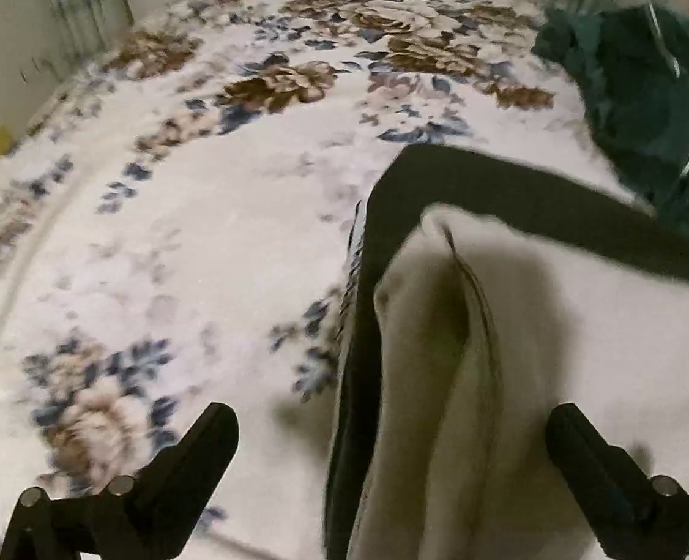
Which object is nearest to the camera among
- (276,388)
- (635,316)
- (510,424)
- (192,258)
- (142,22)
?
(510,424)

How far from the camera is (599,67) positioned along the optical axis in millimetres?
380

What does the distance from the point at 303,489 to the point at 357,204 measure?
234mm

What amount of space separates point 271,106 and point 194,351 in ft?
0.955

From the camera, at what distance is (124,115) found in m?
0.418

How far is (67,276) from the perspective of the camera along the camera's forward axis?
295 millimetres

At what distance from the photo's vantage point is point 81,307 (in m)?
0.279

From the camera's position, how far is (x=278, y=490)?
21.6cm

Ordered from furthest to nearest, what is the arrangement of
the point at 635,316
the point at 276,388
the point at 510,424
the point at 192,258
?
the point at 192,258
the point at 276,388
the point at 635,316
the point at 510,424

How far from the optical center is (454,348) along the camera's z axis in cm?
10.3

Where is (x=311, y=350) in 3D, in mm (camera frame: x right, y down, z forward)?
(-24, 50, 266)

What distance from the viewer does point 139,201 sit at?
336 mm

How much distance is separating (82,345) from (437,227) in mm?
302

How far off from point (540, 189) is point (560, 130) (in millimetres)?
327

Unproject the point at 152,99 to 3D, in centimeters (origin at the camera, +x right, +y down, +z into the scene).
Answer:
(-27.5, -25.1, 43.2)

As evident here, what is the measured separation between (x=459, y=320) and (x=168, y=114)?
0.457 metres

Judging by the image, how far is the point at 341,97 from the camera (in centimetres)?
40.7

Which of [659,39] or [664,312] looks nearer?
[664,312]

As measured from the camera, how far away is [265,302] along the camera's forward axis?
28.2 centimetres

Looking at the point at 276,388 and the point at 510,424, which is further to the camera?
the point at 276,388

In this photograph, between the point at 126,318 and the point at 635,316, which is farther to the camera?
the point at 126,318

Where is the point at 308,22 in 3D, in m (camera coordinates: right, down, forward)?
(-0.074, -0.436, 0.527)

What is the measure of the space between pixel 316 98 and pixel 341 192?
0.512ft
